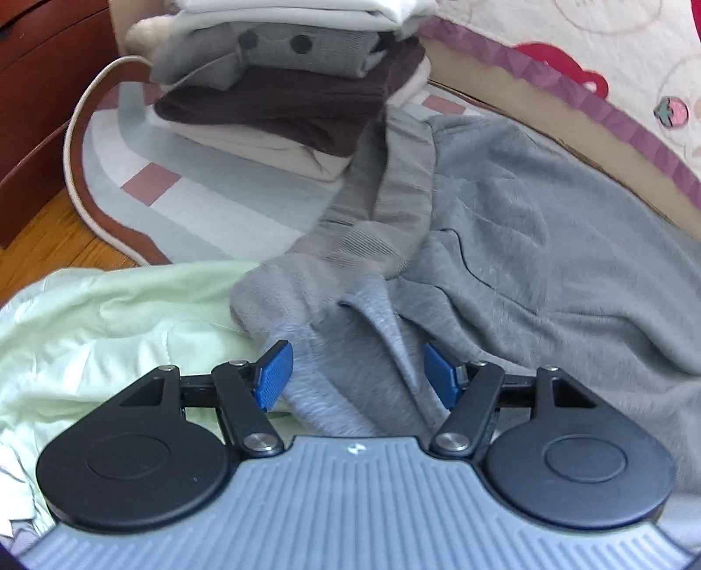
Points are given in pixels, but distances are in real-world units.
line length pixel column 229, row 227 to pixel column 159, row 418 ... 27.0 centimetres.
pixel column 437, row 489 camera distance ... 5.0 centimetres.
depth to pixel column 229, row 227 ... 30.9 centimetres.
